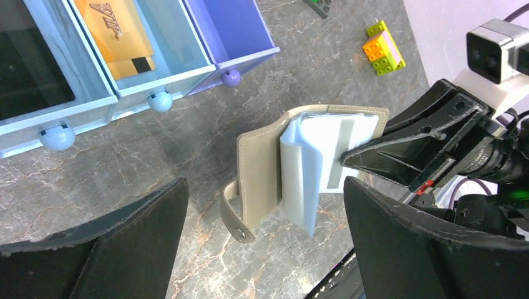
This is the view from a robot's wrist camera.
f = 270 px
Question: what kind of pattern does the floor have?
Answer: Grey-brown wood grain

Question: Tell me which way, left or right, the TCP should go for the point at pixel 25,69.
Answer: left

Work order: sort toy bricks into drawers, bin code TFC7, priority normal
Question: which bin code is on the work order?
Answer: TFC7

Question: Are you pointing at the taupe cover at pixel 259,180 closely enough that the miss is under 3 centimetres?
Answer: no

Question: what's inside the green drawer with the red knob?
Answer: No such drawer; they're blue and purple with bluish knobs

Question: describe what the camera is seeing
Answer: A black robot gripper holds a folded tan and pale blue item over a wood-look floor, with open blue and purple drawers at upper left and toy bricks at upper right.

